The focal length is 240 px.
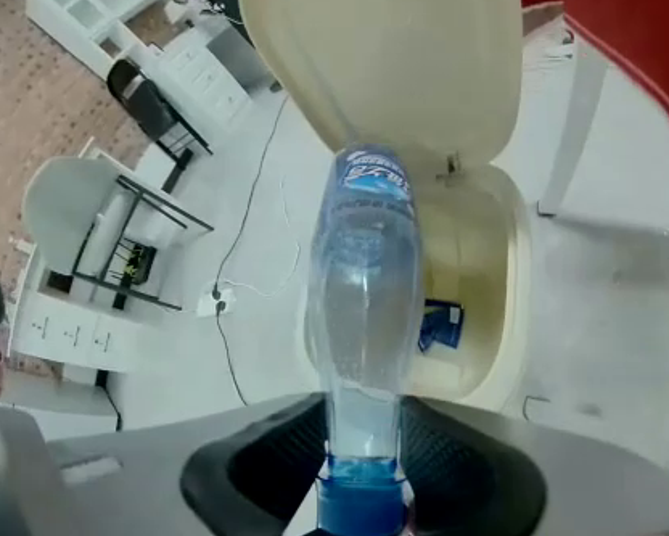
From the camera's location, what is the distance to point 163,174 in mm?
1768

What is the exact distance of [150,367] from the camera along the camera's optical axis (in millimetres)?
1107

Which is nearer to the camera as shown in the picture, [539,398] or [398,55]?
[398,55]

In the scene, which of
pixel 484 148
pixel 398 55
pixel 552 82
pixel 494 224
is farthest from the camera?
pixel 552 82

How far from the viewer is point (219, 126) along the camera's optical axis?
1.56 metres

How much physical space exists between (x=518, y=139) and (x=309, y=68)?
785 mm

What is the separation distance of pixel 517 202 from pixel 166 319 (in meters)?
1.48

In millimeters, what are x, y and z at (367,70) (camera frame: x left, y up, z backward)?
(-21, 150, -155)

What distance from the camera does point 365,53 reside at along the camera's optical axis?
0.466 ft

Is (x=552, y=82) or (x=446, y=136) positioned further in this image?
(x=552, y=82)

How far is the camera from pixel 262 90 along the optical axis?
1773 millimetres

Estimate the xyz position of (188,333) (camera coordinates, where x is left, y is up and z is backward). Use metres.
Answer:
(0.664, -0.291, -1.009)

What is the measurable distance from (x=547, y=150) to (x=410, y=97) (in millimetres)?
728

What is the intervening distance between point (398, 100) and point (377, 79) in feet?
0.08

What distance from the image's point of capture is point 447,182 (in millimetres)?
236

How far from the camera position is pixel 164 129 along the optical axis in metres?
1.48

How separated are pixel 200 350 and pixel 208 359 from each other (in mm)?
78

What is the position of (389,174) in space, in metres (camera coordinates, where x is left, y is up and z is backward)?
(-0.030, 0.052, -0.128)

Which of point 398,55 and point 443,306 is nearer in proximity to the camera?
point 398,55

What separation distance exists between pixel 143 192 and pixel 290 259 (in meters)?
0.79

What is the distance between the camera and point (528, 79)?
25.60 inches

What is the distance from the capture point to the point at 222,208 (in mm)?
1247

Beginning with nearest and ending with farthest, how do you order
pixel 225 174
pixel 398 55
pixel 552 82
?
pixel 398 55, pixel 552 82, pixel 225 174
